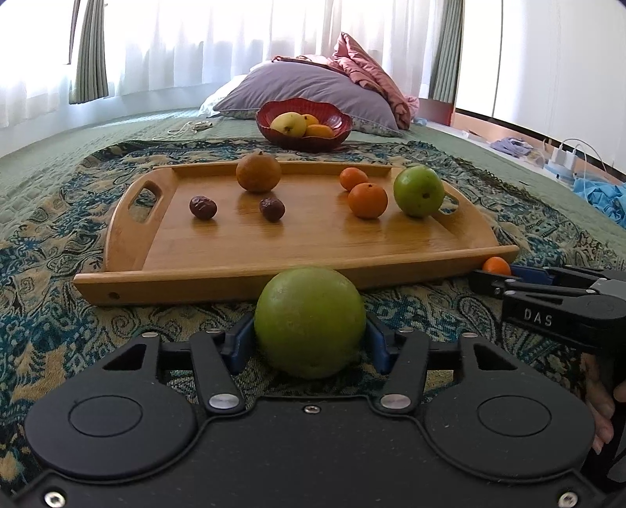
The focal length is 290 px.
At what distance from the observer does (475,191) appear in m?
0.43

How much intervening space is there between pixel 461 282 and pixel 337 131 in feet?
1.63

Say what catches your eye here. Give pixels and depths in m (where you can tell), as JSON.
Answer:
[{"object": "wooden tray", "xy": [274, 270]}, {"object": "green apple", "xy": [310, 322], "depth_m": 0.115}, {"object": "red bowl", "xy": [313, 139], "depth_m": 0.553}, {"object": "brown-orange fruit", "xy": [258, 172], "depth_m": 0.309}, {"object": "patterned cloth", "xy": [59, 250]}]

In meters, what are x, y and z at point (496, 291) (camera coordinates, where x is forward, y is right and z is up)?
(0.183, 0.138, -0.034)

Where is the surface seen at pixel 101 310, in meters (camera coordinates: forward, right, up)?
(0.158, -0.143, -0.044)

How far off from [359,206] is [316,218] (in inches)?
1.76

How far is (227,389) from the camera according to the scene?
6.5cm

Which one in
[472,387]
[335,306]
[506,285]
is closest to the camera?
[472,387]

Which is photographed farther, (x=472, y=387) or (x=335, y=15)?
(x=335, y=15)

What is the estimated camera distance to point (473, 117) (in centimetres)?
141.2

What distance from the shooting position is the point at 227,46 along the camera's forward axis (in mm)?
1314

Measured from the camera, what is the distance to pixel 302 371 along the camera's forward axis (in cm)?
12.0

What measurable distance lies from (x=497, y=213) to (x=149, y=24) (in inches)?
73.09

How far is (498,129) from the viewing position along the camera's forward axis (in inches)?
48.49

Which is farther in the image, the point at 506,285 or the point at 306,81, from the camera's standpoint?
the point at 306,81

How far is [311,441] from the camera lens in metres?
0.05

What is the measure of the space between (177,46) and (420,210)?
1690 mm

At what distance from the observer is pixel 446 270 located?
0.21 metres
